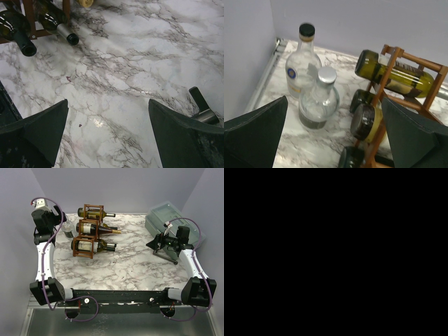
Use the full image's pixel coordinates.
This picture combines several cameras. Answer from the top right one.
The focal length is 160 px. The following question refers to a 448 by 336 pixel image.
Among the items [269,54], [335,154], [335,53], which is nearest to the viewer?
[335,154]

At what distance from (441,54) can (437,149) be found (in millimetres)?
601

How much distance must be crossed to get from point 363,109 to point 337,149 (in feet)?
0.621

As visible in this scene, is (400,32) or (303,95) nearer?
(303,95)

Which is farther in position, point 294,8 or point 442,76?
point 294,8

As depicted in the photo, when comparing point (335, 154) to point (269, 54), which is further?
point (269, 54)

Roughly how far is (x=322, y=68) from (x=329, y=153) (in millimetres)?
271

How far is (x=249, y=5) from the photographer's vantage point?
1.207 ft

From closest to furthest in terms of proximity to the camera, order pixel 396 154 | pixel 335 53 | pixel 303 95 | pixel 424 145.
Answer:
pixel 424 145, pixel 396 154, pixel 303 95, pixel 335 53

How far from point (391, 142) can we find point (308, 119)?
10.49 inches

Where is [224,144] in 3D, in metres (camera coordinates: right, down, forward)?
(-0.049, 0.027, 0.073)

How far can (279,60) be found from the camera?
54.5 cm

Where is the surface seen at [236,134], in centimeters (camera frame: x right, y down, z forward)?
(-4.9, 2.4, 8.0)

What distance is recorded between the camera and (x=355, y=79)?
0.572 meters

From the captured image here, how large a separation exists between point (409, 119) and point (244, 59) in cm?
42.0

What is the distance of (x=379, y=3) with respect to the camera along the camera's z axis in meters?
0.428

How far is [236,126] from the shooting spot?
83mm

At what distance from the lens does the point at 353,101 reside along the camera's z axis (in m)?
0.441

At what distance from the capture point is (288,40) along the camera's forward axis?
0.602 metres

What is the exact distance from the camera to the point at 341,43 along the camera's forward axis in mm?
581

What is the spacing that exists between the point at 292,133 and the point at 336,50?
338 mm

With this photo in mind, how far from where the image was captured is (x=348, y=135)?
1.550 feet

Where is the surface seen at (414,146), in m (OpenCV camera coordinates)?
(0.042, 0.033, 0.084)
